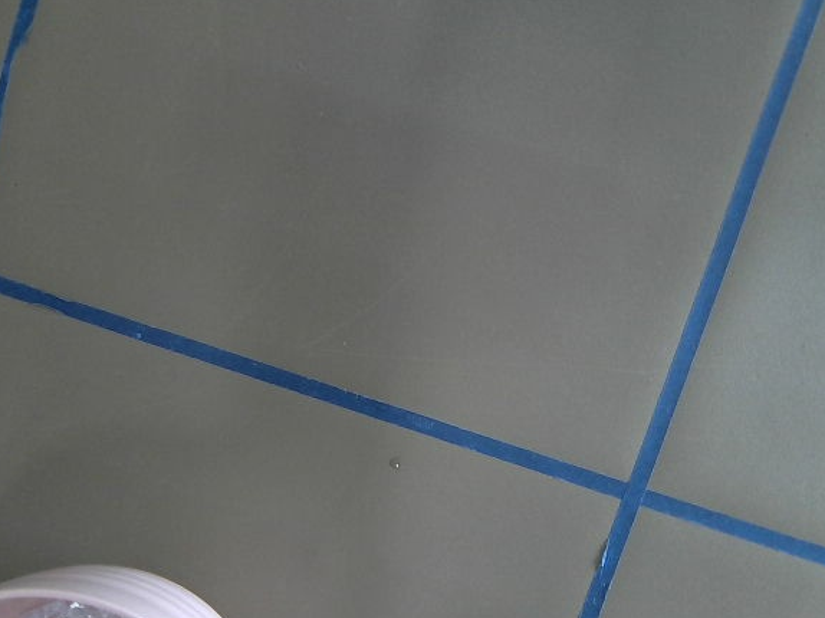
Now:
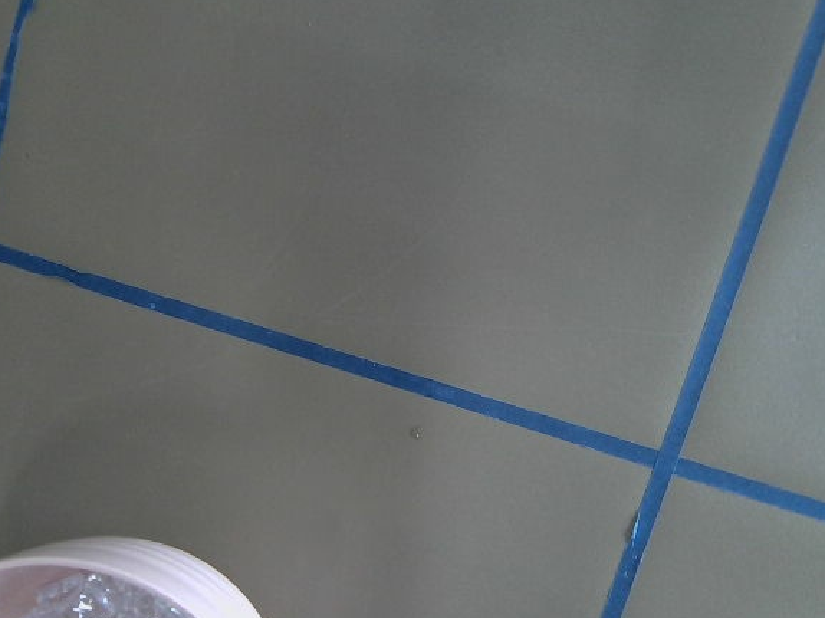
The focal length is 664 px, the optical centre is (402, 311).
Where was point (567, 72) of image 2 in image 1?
[546, 121]
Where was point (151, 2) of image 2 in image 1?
[144, 39]
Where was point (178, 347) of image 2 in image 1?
[164, 376]
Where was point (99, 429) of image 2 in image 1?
[82, 455]
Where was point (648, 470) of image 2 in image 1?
[617, 501]
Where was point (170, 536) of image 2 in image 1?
[151, 563]
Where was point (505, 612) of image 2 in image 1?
out of view
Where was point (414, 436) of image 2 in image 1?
[394, 466]
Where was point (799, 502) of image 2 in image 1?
[758, 533]
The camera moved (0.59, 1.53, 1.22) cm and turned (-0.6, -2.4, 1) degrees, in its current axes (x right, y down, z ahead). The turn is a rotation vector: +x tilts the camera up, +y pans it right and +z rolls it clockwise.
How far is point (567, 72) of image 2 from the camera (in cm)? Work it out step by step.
Same point in image 1: (546, 121)
Lens distortion: small
With the camera's turn undone = (546, 121) rotated by (0.6, 2.4, -1) degrees = (572, 109)
Parallax in y = 109 - 72 = 37 px
Pixels from centre = 109 - 311 = -202 px
Depth = (focal length × move down - pixels from centre × move ahead) / parallax = (664 × 1.53 - (-202) × 1.22) / 37 = (1015.92 - (-246.44)) / 37 = 1262.36 / 37 = 34.1 cm
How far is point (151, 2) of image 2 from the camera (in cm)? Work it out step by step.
Same point in image 1: (144, 39)
Lens distortion: small
With the camera's turn undone = (144, 39) rotated by (0.6, 2.4, -1) degrees = (170, 39)
Parallax in y = 39 - 2 = 37 px
Pixels from centre = 39 - 311 = -272 px
Depth = (focal length × move down - pixels from centre × move ahead) / parallax = (664 × 1.53 - (-272) × 1.22) / 37 = (1015.92 - (-331.84)) / 37 = 1347.76 / 37 = 36.4 cm
